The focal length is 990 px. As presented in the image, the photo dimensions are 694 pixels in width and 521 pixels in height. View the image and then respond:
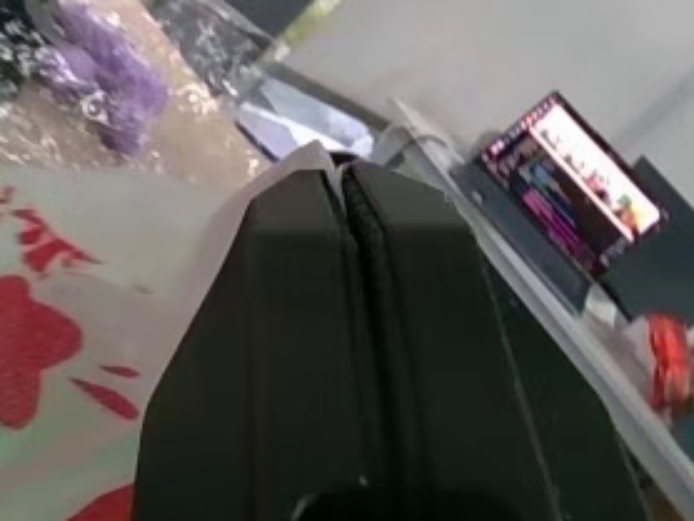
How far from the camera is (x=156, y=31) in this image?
2.040ft

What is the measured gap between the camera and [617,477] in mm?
67

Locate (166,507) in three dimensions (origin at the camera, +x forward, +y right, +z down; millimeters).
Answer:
(62, -11, 15)

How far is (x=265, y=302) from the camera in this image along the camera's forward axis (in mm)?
72

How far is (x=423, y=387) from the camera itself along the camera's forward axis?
66 mm

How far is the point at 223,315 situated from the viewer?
0.238ft

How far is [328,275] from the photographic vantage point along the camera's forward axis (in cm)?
7.5

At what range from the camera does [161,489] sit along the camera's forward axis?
6.3cm

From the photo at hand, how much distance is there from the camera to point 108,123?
0.544 metres

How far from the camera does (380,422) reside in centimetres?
6.7
